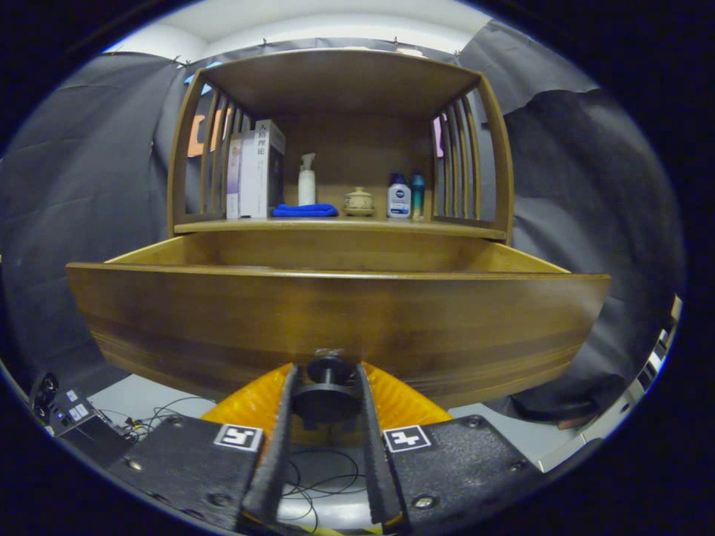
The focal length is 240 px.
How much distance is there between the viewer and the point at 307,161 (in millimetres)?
587

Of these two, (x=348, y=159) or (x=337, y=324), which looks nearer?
(x=337, y=324)

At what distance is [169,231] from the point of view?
0.305 meters

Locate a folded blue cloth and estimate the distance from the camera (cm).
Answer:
(304, 211), 50.7 cm

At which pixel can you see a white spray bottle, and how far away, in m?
(305, 180), 0.584 m

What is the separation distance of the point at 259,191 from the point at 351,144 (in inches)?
12.62

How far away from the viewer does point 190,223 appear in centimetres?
33.4

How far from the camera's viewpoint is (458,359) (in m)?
0.149

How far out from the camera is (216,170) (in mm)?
424

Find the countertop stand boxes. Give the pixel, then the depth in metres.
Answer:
(258, 170), 0.462 metres

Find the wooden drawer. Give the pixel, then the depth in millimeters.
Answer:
(338, 319), 132 millimeters

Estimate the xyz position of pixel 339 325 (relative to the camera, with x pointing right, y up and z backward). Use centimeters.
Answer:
(-0.9, -3.7, -13.3)

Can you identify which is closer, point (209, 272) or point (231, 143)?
point (209, 272)

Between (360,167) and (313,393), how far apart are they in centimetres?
66.0

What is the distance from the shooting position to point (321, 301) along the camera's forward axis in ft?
0.421

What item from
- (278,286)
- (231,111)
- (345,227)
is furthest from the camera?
(231,111)

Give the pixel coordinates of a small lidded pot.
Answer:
(359, 202)

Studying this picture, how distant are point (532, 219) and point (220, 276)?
105.1cm

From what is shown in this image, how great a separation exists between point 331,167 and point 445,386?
0.645 meters

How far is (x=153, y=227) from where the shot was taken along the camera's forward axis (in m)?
0.928

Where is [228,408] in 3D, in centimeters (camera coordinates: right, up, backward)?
(-5.3, -6.9, -7.6)

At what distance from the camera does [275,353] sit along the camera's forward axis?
0.136 m
